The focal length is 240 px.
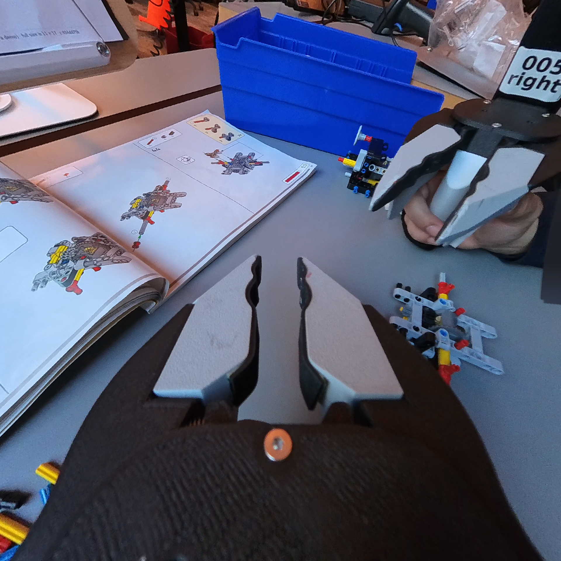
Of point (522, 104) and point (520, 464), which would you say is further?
point (522, 104)

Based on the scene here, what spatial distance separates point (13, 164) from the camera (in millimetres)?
237

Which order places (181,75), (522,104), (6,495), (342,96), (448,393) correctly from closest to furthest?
(448,393) < (6,495) < (522,104) < (342,96) < (181,75)

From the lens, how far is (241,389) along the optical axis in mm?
72

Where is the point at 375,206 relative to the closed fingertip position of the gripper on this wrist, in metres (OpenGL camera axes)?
(0.062, 0.033, 0.000)

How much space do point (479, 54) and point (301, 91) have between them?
0.438 m

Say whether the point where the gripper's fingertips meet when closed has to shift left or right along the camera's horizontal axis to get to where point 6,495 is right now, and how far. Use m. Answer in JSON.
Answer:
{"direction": "left", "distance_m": 0.131}

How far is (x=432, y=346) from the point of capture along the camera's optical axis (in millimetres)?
187

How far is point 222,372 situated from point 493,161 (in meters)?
0.203

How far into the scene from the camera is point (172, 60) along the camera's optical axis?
0.468 m

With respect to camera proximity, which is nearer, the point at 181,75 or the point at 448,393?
the point at 448,393

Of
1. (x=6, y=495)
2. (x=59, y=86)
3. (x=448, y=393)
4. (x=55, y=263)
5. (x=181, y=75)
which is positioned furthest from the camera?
(x=181, y=75)

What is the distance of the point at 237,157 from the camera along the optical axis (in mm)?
307

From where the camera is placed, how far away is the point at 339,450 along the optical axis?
0.049 meters

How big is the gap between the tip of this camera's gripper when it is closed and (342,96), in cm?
27.0

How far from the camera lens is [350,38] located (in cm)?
39.3

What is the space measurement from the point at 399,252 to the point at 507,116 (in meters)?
0.130

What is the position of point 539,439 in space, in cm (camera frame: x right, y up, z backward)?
(18.8, -11.6, -17.1)

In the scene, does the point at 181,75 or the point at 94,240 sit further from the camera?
the point at 181,75

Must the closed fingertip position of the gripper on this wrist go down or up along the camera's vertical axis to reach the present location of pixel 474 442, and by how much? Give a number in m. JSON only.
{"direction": "down", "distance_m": 0.052}

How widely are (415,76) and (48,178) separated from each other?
589 millimetres

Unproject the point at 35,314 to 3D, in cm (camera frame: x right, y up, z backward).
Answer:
(-14.2, -2.0, -13.6)

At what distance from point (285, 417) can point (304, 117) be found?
360 millimetres

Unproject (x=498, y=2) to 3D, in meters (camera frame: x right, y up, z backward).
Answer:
(0.385, 0.491, -0.416)

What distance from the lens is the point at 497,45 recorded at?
17.04 inches

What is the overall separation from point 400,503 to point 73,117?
45.1 centimetres

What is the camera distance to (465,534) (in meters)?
0.039
